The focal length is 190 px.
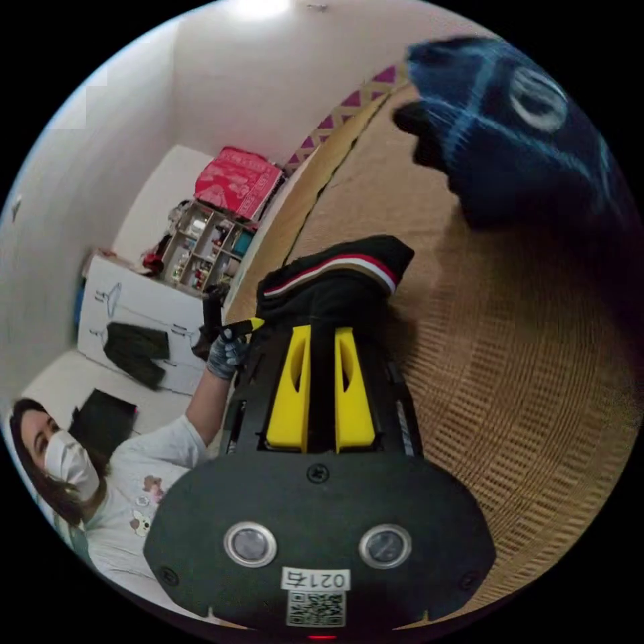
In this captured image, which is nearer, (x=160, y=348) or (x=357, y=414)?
(x=357, y=414)

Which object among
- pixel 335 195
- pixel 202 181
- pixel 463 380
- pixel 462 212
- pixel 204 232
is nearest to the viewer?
pixel 463 380

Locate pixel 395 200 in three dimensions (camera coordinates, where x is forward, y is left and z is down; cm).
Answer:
(26.4, -12.1, -21.1)

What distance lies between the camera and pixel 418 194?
0.225 meters

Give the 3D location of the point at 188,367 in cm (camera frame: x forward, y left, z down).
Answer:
(203.9, 173.8, 52.3)

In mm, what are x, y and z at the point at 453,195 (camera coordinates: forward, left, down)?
(173, -167, -168)

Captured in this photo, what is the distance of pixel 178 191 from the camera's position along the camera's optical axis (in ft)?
5.785

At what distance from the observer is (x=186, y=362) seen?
201.3cm

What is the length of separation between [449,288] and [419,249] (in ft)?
0.233

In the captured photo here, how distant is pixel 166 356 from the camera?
1772 millimetres

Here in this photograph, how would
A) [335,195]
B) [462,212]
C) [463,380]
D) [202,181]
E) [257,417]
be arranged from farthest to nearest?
[202,181], [335,195], [462,212], [463,380], [257,417]

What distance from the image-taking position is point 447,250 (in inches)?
6.66

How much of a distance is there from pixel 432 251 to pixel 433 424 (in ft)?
0.584

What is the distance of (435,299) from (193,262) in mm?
2923

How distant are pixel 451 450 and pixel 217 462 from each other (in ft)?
0.501

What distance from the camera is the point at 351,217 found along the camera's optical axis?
0.361 metres

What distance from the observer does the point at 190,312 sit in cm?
194.1

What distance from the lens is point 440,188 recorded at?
0.193 m

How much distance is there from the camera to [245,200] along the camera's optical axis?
6.475 feet

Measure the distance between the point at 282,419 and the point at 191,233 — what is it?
2.981 meters

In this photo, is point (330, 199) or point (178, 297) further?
point (178, 297)

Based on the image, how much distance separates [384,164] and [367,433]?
522 millimetres

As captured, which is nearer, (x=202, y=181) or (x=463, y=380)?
(x=463, y=380)
